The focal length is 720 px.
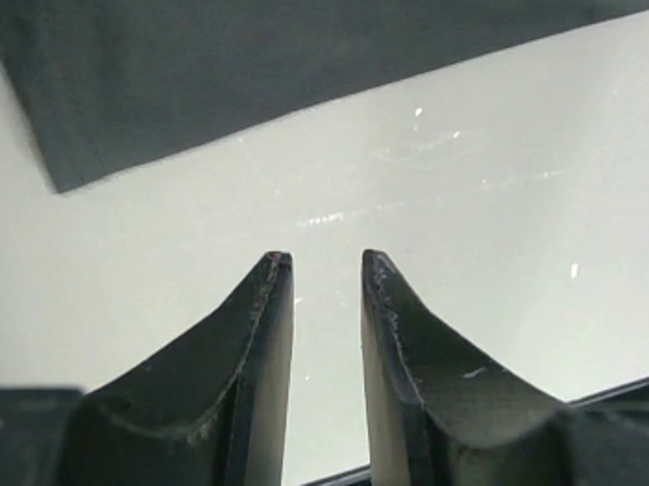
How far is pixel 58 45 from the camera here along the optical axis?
0.189 m

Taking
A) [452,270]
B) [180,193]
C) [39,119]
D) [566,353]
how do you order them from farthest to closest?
[566,353] → [452,270] → [180,193] → [39,119]

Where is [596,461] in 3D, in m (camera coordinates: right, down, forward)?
(0.012, 0.010, 0.033)

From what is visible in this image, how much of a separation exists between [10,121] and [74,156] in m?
0.021

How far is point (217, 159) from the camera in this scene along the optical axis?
23.6cm

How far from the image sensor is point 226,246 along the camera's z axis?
0.263 m

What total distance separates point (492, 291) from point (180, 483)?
29.9 cm

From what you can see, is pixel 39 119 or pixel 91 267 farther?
pixel 91 267

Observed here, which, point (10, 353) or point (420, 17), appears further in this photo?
point (10, 353)

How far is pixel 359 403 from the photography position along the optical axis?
0.361m

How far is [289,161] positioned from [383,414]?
169mm

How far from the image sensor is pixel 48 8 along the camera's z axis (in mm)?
181

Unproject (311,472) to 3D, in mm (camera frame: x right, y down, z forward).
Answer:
(-7, 119, 388)

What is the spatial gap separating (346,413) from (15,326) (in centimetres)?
16.9

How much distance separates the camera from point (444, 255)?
12.13 inches

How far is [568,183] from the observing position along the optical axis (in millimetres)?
304

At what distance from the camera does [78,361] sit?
10.91 inches

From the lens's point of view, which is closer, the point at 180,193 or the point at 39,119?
the point at 39,119

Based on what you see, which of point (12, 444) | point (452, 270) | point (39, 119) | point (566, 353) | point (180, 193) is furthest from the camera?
point (566, 353)

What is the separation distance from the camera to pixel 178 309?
0.276 m

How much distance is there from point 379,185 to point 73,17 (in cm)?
12.6

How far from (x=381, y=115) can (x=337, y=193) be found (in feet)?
0.113

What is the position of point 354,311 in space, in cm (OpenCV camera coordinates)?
(1.2, 2.9, 31.2)
